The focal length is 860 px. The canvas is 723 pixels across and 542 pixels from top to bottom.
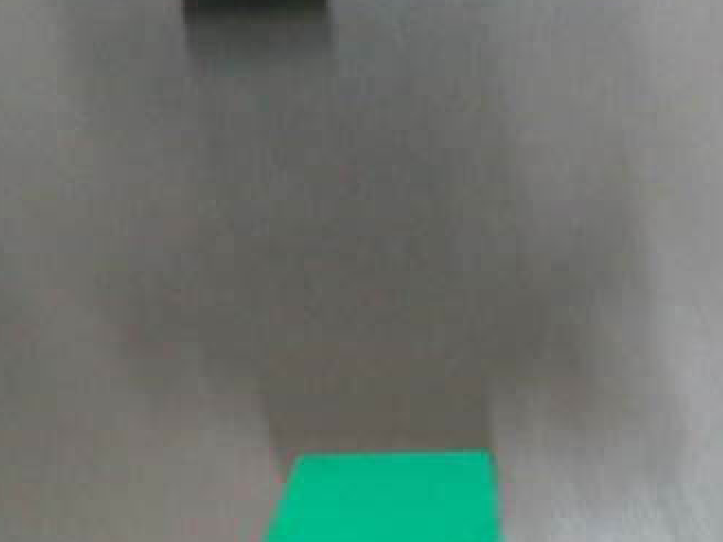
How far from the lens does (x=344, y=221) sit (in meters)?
0.199

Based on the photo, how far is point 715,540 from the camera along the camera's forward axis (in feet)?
0.606

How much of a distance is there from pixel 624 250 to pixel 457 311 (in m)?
0.040

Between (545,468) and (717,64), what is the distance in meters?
0.099

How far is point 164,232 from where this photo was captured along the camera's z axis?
8.13 inches

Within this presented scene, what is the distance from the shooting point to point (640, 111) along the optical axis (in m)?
0.186

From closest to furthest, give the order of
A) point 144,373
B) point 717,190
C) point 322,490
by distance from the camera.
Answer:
1. point 322,490
2. point 717,190
3. point 144,373

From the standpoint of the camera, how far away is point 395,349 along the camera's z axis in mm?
197

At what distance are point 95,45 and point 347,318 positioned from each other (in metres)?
0.088

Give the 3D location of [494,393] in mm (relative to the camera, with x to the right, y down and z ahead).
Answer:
(31, 28, 193)

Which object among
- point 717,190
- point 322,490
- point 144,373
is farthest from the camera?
point 144,373

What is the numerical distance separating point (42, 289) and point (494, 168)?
0.111 metres

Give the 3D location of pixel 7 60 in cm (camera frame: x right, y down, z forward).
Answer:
(-8.3, -5.0, 21.3)

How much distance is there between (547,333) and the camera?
7.51 inches

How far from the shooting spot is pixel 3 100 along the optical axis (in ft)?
0.699

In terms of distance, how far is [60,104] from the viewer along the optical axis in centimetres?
21.1

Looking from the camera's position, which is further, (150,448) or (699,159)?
(150,448)

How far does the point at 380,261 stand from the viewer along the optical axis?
197 millimetres

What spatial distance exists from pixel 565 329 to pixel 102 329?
0.109m

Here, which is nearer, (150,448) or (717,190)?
(717,190)

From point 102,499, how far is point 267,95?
4.10 inches

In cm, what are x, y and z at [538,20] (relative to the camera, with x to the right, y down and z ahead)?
(4.0, -5.6, 19.0)

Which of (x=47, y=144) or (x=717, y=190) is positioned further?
(x=47, y=144)
